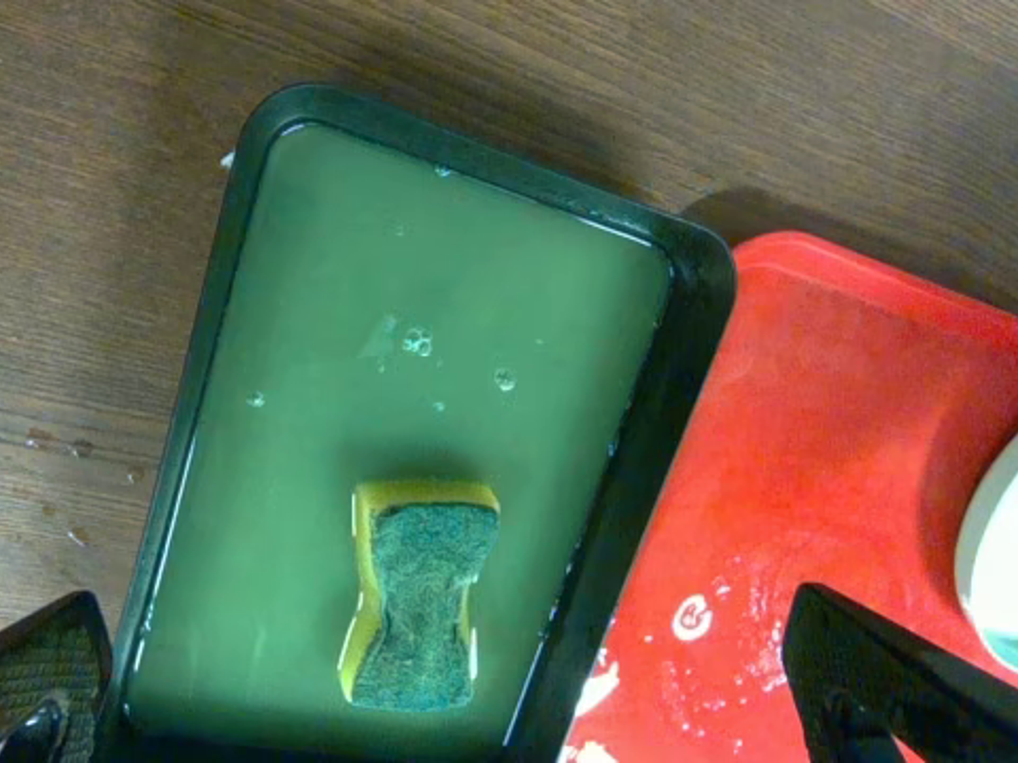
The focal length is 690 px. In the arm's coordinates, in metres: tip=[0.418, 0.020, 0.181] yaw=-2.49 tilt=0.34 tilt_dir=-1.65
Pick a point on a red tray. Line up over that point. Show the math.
Red tray: pixel (881, 380)
Going straight down, the gripper lands at: (341, 374)
Gap right in the image ≈ 0.264 m
Gap up in the image ≈ -0.014 m
Image right, in the arm's axes = (cos(yaw), sin(yaw)) = (cos(-2.49), sin(-2.49)) = (-0.795, -0.606)
Image up, in the arm's axes = (-sin(yaw), cos(yaw)) = (0.606, -0.795)
Move = gap right × image right + gap up × image up = 0.264 × (-0.795, -0.606) + (-0.014) × (0.606, -0.795) = (-0.218, -0.149) m
Target = tip + move = (0.418, 0.020) + (-0.218, -0.149) = (0.200, -0.129) m
Distance to move = √((-0.218)² + (-0.149)²) = 0.264 m
Lined up to begin with (within 0.02 m)? 0.264 ≥ 0.02, so no
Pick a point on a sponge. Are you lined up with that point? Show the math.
Sponge: pixel (423, 520)
Going straight down, the gripper lands at: (341, 374)
Gap right in the image ≈ 0.028 m
Gap up in the image ≈ -0.054 m
Image right, in the arm's axes = (cos(yaw), sin(yaw)) = (cos(-2.49), sin(-2.49)) = (-0.795, -0.606)
Image up, in the arm's axes = (-sin(yaw), cos(yaw)) = (0.606, -0.795)
Move = gap right × image right + gap up × image up = 0.028 × (-0.795, -0.606) + (-0.054) × (0.606, -0.795) = (-0.055, 0.026) m
Target = tip + move = (0.418, 0.020) + (-0.055, 0.026) = (0.363, 0.046) m
Distance to move = √((-0.055)² + 0.026²) = 0.061 m
Lined up (within 0.02 m)? 0.061 ≥ 0.02, so no
